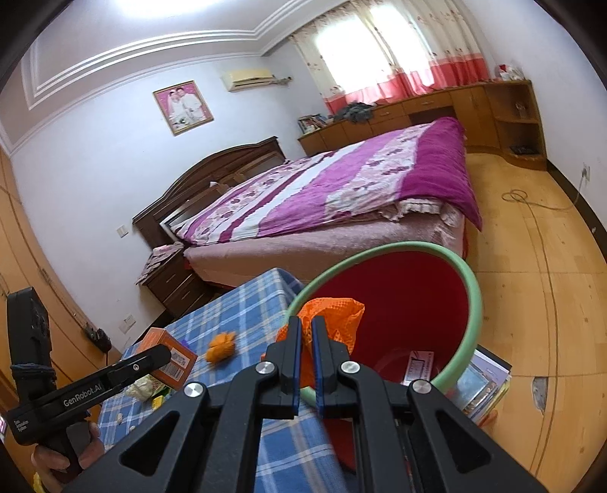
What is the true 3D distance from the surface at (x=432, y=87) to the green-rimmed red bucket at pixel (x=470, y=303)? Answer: ~321 cm
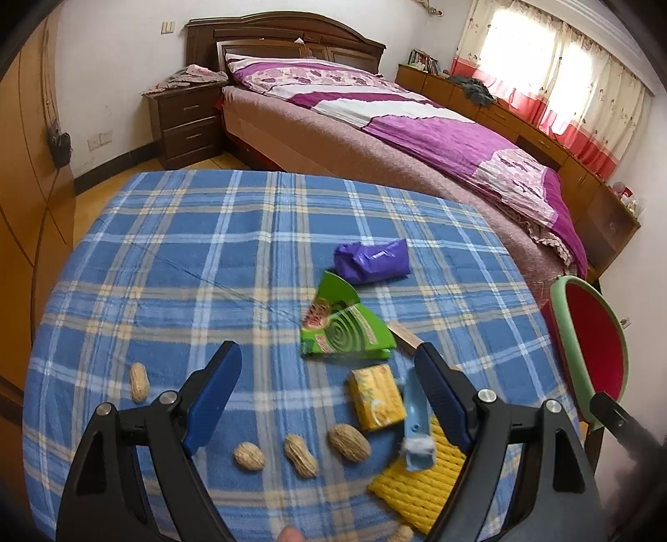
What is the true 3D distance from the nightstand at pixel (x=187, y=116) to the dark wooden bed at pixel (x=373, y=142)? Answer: ~113 cm
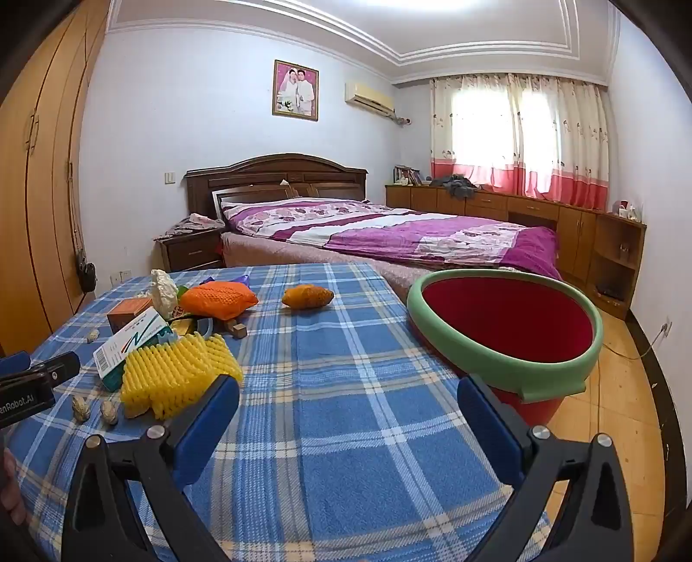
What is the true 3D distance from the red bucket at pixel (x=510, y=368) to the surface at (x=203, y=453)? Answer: ~21 cm
